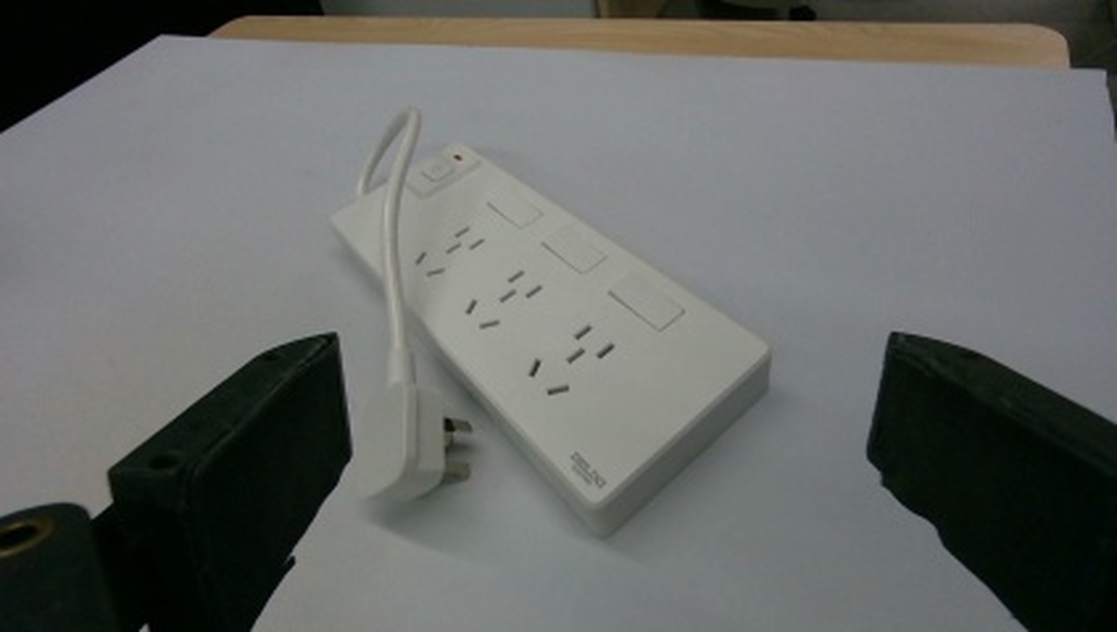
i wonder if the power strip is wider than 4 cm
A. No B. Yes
B

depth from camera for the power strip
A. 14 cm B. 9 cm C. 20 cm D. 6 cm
C

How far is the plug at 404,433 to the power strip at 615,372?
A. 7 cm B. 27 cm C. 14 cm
A

